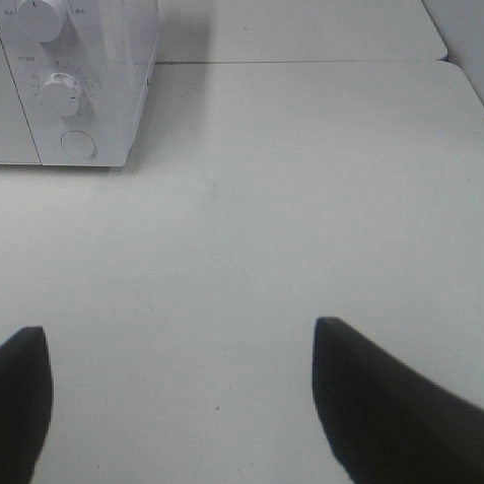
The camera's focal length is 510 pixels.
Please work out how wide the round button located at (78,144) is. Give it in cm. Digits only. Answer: 3.4
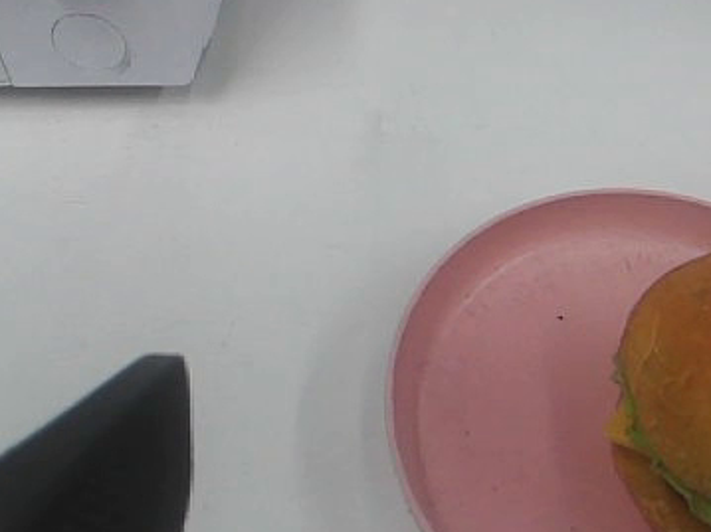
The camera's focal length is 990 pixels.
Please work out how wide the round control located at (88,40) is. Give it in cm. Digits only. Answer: 3.5
